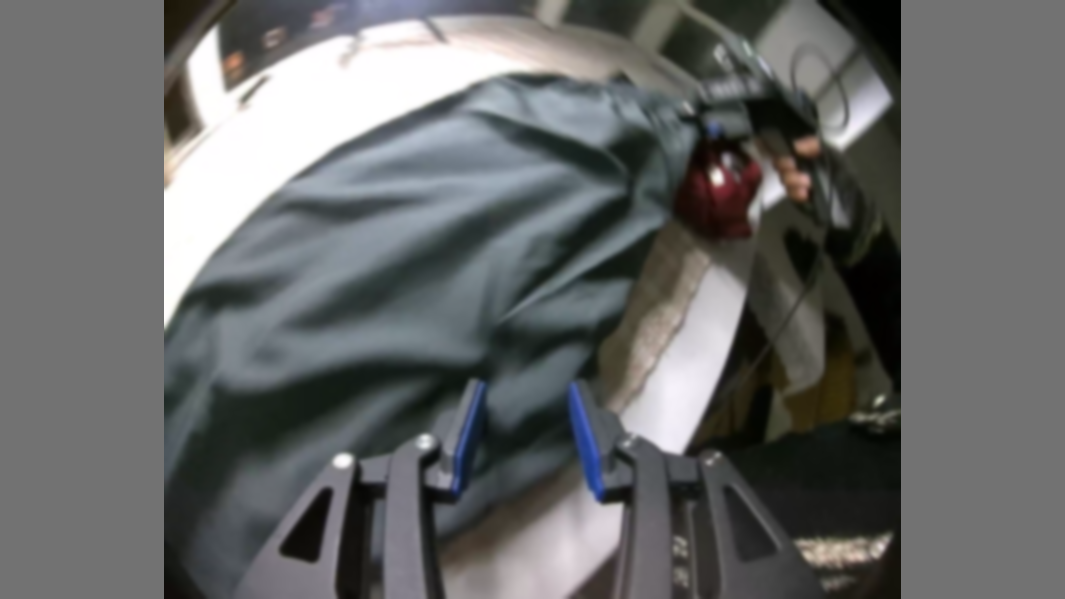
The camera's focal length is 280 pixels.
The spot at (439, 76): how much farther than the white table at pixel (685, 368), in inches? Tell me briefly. Depth difference is 2.8 in.
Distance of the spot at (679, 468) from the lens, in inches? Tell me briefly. Looks like 2.6 in.
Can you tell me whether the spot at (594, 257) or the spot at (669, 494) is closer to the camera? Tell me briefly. The spot at (669, 494) is closer.
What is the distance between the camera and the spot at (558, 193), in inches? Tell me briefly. Maybe 6.6 in.
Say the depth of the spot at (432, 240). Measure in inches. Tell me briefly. 5.5 in from the camera.
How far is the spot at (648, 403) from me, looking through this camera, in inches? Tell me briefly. It's 7.6 in away.
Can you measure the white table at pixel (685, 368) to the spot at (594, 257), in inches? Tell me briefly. Looks like 5.2 in.
